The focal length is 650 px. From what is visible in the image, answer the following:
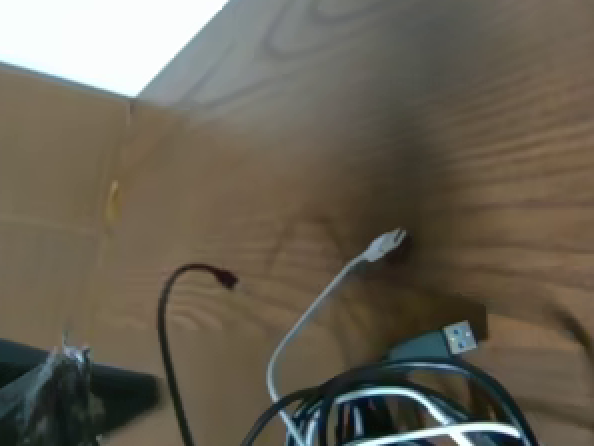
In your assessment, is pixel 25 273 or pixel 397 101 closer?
pixel 397 101

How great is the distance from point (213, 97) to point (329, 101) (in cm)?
26.4

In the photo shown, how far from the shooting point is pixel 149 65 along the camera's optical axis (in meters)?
0.904

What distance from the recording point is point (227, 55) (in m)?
0.672

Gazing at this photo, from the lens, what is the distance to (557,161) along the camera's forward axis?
261 mm

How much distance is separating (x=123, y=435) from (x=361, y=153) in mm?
488

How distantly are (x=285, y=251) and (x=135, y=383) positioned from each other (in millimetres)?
183

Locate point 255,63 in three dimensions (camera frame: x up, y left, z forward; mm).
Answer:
(148, 38, 594)

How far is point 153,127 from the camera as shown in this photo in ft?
2.937

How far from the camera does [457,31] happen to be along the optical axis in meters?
0.335

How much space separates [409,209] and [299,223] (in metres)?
0.127

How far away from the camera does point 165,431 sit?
0.620m

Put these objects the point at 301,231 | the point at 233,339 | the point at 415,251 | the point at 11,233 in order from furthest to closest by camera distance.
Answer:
the point at 11,233 → the point at 233,339 → the point at 301,231 → the point at 415,251

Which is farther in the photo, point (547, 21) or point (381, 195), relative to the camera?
point (381, 195)

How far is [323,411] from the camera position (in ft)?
1.048

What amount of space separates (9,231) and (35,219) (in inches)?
1.48

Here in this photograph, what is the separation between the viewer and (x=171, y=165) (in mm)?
775

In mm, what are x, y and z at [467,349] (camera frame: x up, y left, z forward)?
(-55, -75, 284)

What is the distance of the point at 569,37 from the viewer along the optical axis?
264mm

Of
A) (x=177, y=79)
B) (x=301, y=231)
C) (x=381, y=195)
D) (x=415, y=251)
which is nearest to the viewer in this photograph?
(x=415, y=251)

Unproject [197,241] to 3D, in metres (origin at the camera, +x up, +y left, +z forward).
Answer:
(-0.017, 0.096, 0.643)

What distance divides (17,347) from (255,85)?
0.344 metres

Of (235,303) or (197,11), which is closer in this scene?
(235,303)
